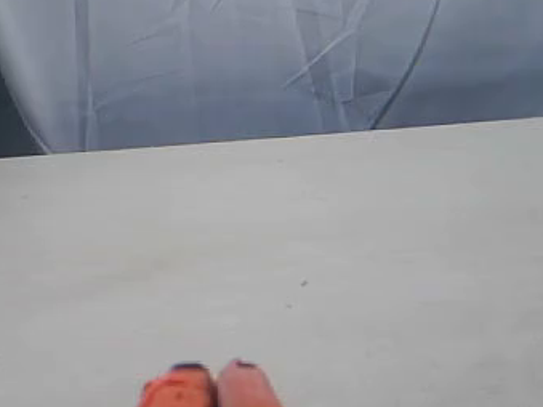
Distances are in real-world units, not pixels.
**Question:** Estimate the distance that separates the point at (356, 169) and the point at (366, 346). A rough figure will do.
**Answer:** Around 9 inches, point to point.

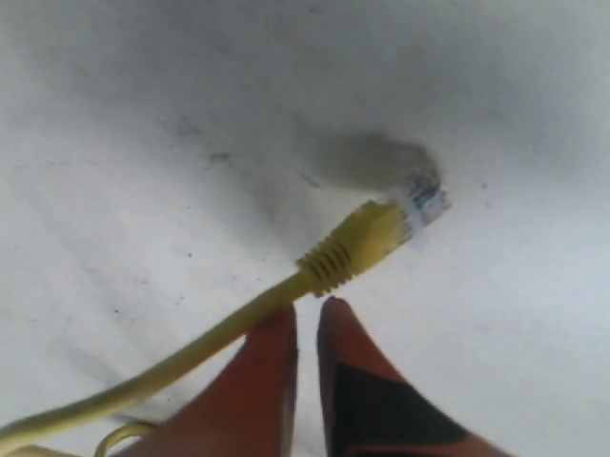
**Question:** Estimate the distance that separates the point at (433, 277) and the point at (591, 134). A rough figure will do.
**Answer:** Around 2 inches, point to point.

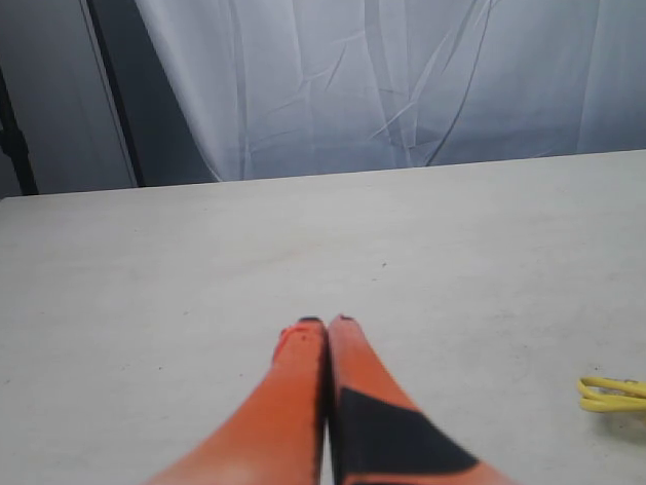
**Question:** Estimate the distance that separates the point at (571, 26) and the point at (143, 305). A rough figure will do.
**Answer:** Around 26 inches, point to point.

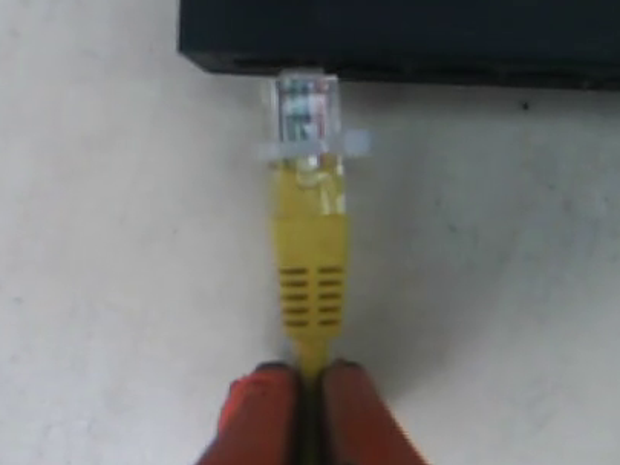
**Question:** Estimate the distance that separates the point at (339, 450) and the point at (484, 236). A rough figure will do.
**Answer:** Around 2 inches, point to point.

